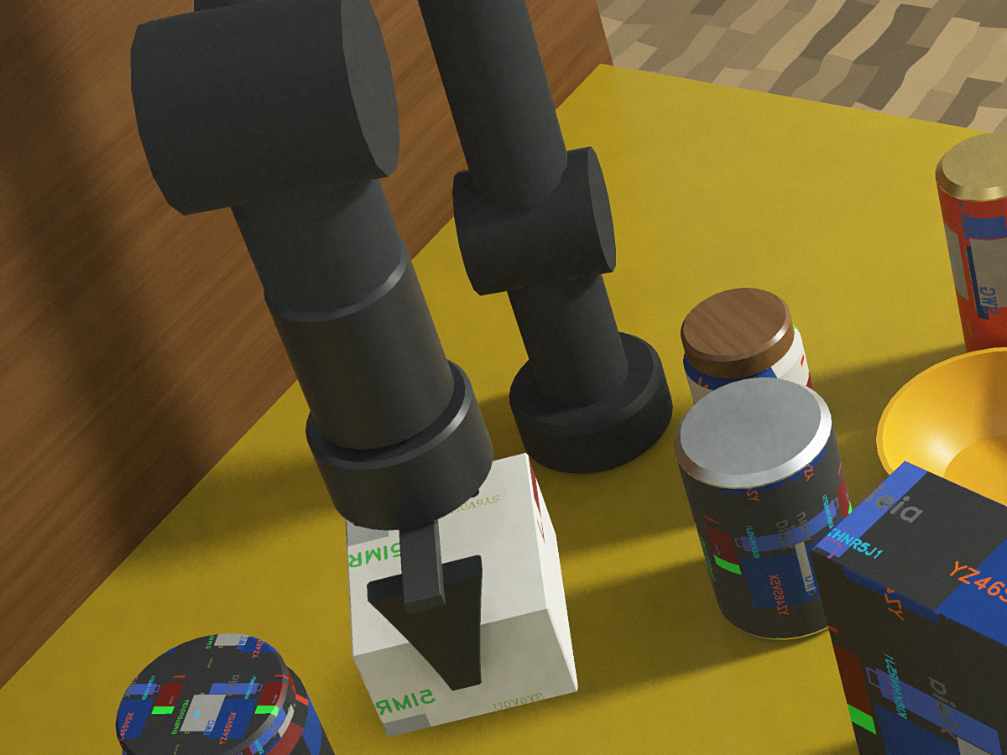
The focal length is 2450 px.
Relative to the camera, is the can at 763,500 farther off than the box at 508,608? Answer yes or no.
Yes.

Pixel 704,309: how much farther than pixel 926,475?
21.1 cm.

Let me know the depth of pixel 868,470.
125.1 cm.

Say the depth of pixel 430,533.
86.7 cm.

Say the depth of pixel 771,288.
138.1 cm.

